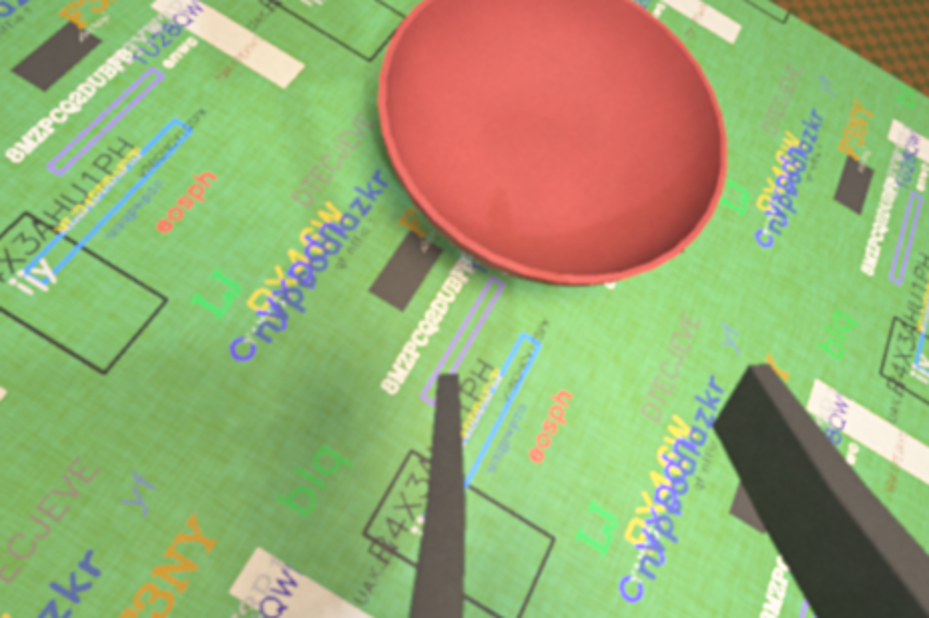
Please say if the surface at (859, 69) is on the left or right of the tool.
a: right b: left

a

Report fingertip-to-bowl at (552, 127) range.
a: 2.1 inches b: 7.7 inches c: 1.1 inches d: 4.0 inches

b

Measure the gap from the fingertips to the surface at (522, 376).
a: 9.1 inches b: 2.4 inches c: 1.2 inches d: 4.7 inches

d

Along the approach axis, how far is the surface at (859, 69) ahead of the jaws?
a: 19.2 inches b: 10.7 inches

b

